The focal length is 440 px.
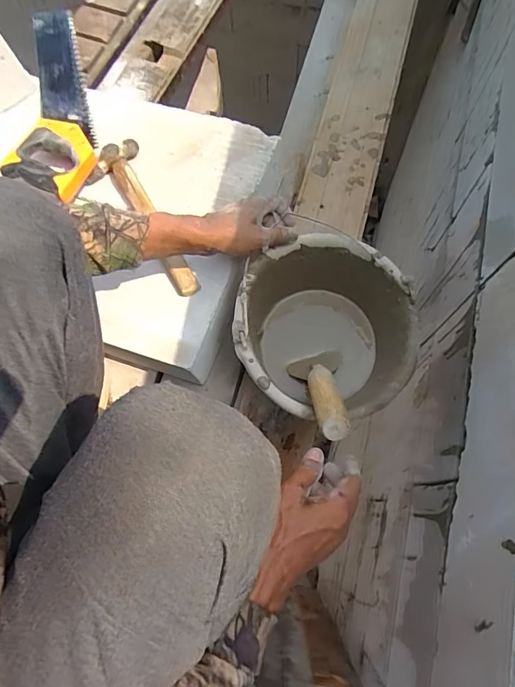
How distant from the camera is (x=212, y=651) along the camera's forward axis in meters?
0.324

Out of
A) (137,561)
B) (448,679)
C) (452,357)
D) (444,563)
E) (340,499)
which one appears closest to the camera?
(137,561)

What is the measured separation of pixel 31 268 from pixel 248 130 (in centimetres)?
50.5

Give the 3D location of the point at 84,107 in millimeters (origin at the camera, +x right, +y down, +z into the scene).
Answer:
(-277, -379, 718)

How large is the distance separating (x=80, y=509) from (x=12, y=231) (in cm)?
17.7

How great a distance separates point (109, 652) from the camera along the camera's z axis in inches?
9.14

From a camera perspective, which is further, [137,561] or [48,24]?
[48,24]

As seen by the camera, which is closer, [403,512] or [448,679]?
[448,679]

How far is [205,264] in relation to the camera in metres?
0.620

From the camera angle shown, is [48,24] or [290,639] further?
[290,639]

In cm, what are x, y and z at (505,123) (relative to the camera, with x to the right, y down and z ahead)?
(49.0, -43.4, 85.9)

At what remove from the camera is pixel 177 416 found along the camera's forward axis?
0.771 feet

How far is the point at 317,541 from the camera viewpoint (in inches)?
15.12

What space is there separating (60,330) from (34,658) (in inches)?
8.39

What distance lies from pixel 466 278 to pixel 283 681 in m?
0.815

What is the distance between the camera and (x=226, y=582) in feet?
0.806

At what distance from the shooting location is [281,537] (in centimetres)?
37.7

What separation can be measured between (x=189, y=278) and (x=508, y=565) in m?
0.510

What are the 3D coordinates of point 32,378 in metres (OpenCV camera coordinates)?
(-0.173, 0.027, 0.342)

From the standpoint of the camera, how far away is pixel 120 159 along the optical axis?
0.672 metres

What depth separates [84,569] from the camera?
0.726 feet

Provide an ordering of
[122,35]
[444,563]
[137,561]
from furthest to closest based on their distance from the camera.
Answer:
[122,35], [444,563], [137,561]

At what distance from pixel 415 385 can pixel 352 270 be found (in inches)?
18.67
